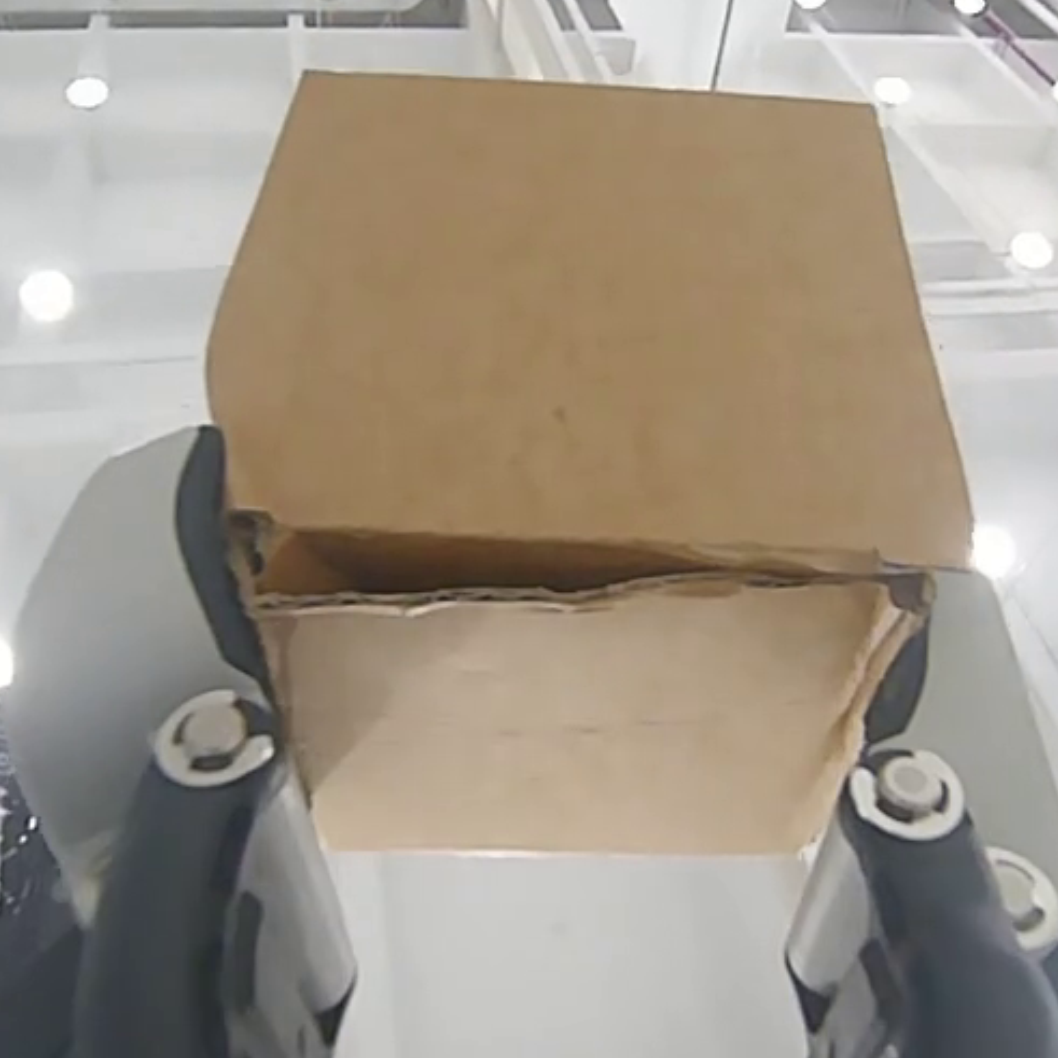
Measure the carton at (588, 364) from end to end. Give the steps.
Actual size ~ 10.2 cm
Edge pixels: (583, 849), (592, 86)
Apparent size = sqrt((592 - 583)**2 + (849 - 86)**2) = 763 px
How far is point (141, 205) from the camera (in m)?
7.536
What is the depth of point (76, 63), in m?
7.856
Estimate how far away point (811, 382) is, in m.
0.107
